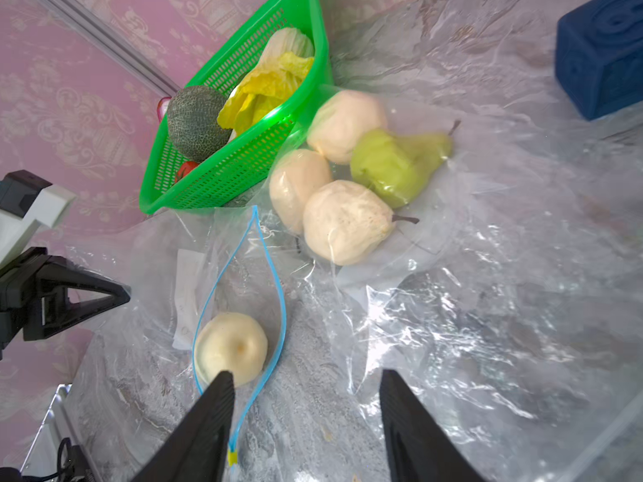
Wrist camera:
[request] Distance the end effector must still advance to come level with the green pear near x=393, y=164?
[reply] approximately 17 cm
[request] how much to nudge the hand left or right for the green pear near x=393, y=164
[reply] right by 7 cm
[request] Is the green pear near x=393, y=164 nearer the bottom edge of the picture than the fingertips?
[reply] no
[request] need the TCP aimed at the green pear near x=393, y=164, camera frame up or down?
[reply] up
